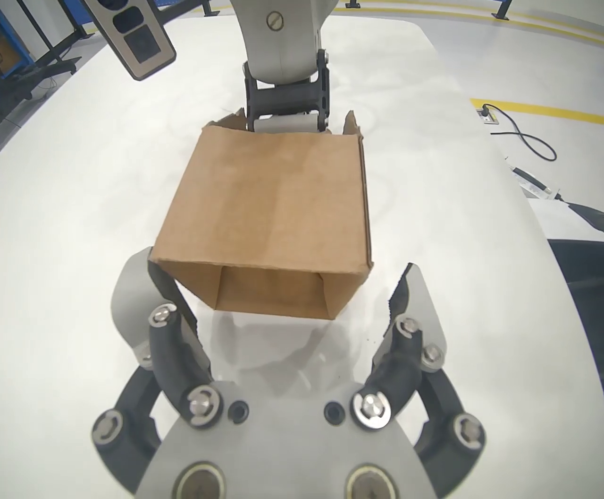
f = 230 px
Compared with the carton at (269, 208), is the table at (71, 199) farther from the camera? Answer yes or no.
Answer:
Yes
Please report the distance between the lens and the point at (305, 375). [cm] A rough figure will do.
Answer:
13 cm, roughly.
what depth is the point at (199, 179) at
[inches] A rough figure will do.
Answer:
The depth is 4 in.
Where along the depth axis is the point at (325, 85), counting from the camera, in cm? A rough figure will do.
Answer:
Estimated at 12 cm.
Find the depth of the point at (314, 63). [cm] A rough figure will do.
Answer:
12 cm, roughly.
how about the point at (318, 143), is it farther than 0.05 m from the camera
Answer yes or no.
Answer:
Yes
